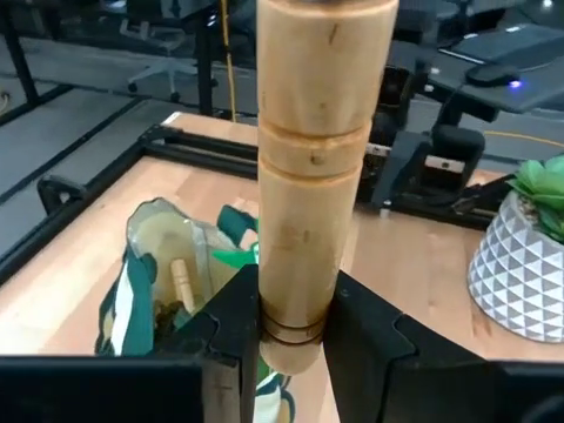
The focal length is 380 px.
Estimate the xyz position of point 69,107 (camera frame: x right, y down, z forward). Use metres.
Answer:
(-1.530, -0.750, 2.621)

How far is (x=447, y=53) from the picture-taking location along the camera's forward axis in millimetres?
940

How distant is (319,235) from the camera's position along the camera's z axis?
0.07 metres

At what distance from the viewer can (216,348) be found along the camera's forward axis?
2.36 inches

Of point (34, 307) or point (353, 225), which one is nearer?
point (34, 307)

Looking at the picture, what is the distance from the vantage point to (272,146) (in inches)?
2.52

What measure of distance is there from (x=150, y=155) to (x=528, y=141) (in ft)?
9.10

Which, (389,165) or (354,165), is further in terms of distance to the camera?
(389,165)

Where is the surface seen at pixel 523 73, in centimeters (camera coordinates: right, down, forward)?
(53.2, -30.6, 88.2)

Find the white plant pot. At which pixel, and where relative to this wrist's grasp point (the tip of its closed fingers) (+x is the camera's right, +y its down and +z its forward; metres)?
(531, 276), offset (0.240, 0.043, 0.275)

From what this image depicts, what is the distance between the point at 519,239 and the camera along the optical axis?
0.39 meters

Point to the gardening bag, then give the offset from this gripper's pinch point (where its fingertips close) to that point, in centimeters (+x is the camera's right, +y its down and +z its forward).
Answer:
(149, 282), offset (-10.3, 3.4, 17.3)

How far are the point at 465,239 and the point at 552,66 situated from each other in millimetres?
656

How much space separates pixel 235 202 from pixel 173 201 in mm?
94

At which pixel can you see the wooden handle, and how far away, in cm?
(314, 154), 6.2 cm

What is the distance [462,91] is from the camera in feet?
2.69

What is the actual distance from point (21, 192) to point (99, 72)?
1.67 metres

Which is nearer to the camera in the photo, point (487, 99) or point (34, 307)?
point (34, 307)

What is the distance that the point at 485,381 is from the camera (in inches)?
1.70

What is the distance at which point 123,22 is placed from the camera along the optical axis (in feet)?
8.70
